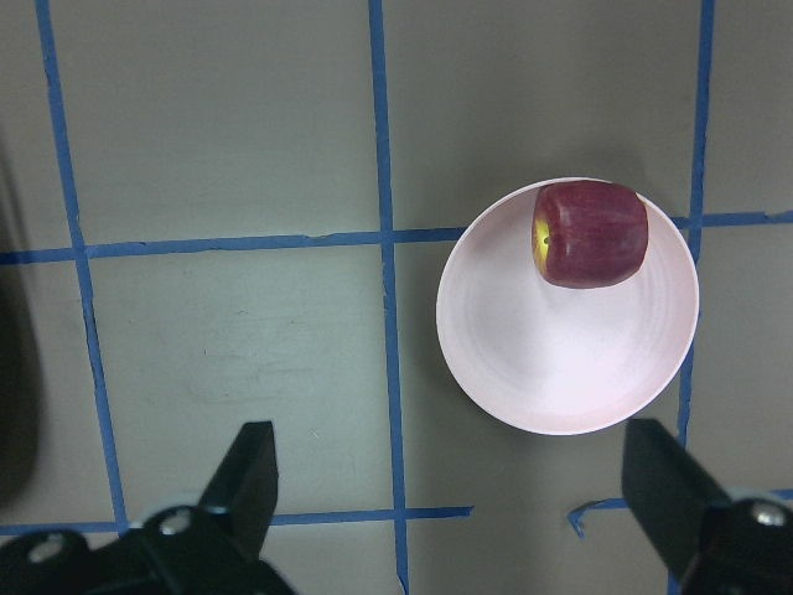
Operator: How far above or below the gripper's pointing line is the apple in the wrist camera image?
A: 33 mm down
B: 33 mm up
Robot: B
Operator: Forward distance along the gripper's pointing direction, fingertips to the plate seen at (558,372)?
A: 301 mm
B: 558 mm
Robot: A
Operator: What's the approach-axis offset to the apple from the fingertips?
A: 232 mm
B: 106 mm
Robot: A
Operator: Sideways, where's the plate compared to the fingertips?
A: 104 mm right
B: 104 mm left
Robot: A
